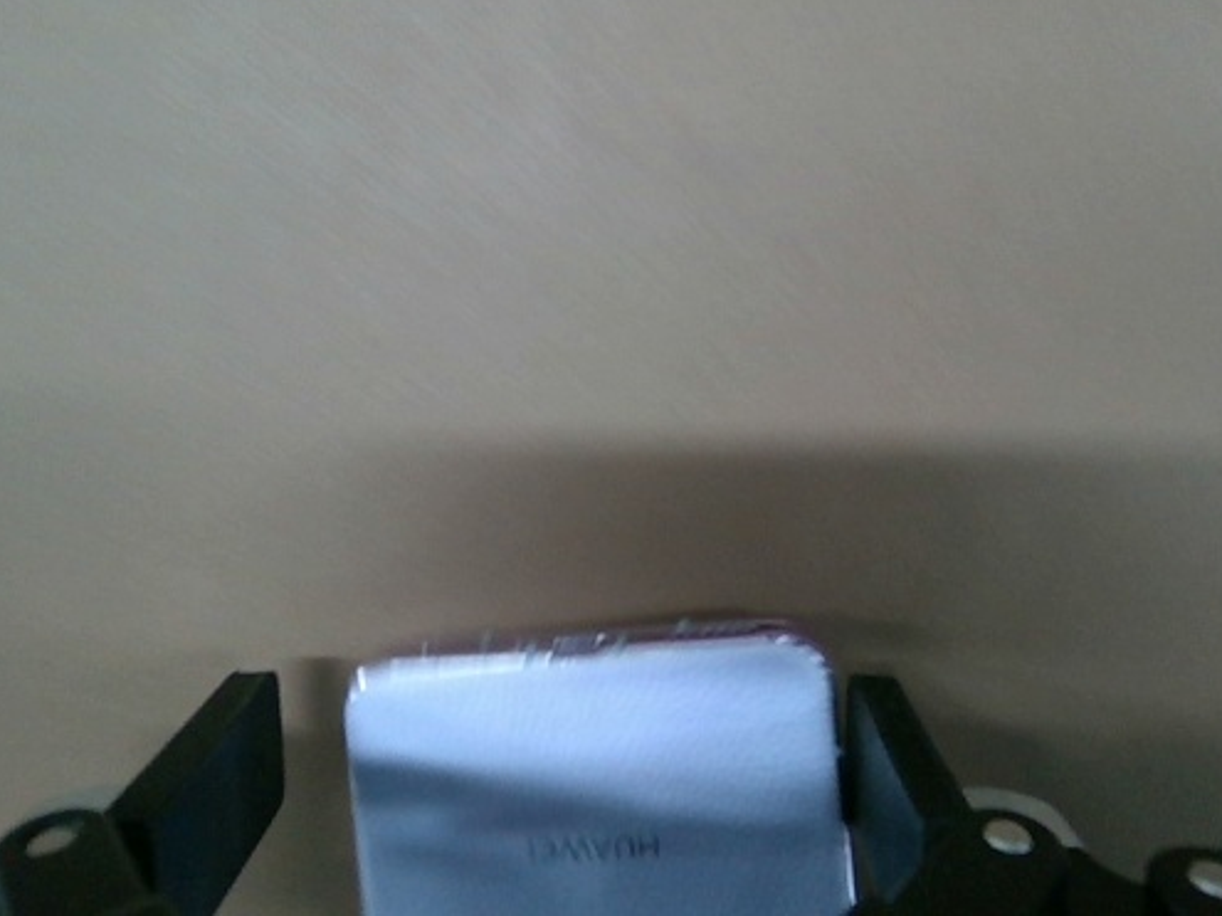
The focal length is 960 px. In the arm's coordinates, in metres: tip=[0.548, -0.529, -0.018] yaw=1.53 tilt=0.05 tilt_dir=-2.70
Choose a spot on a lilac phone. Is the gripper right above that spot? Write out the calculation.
Lilac phone: at (593, 781)
Where the gripper would land: (564, 696)
Error right in the picture ≈ 0.006 m
Error up in the picture ≈ -0.003 m
Picture right, in the arm's axes = (cos(yaw), sin(yaw)) = (cos(1.53), sin(1.53)) = (0.041, 0.999)
Picture up, in the arm's axes = (-sin(yaw), cos(yaw)) = (-0.999, 0.041)
Move = error right × picture right + error up × picture up = 0.006 × (0.041, 0.999) + (-0.003) × (-0.999, 0.041) = (0.003, 0.006) m
New position = tip + move = (0.548, -0.529) + (0.003, 0.006) = (0.551, -0.523) m
Distance to move = √(0.003² + 0.006²) = 0.007 m
Lined up (within 0.02 m)? 0.007 < 0.02, so yes
